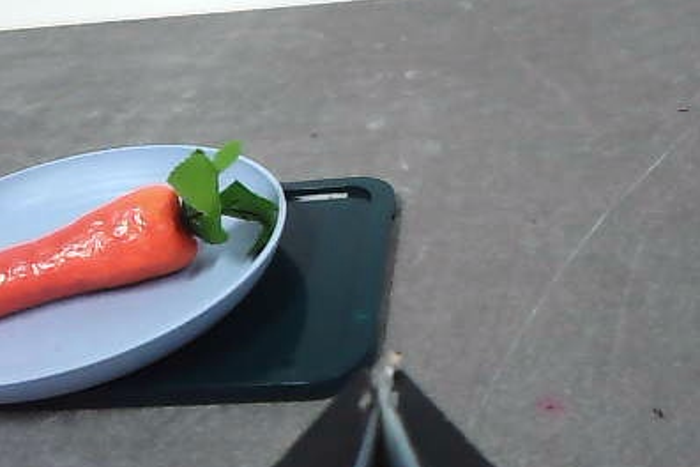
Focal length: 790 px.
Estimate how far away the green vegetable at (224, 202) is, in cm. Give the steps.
Real size ≈ 3.0 cm
Edge pixels: (188, 224), (248, 189)
Size in pixels = √((248 - 188)² + (224 - 189)²) = 69 px
Distance from the camera = focal length · real size / size in pixels = 790 · 3.0 / 69 = 34.3 cm
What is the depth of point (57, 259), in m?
0.346
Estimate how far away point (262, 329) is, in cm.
33.5
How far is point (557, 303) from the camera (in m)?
0.333
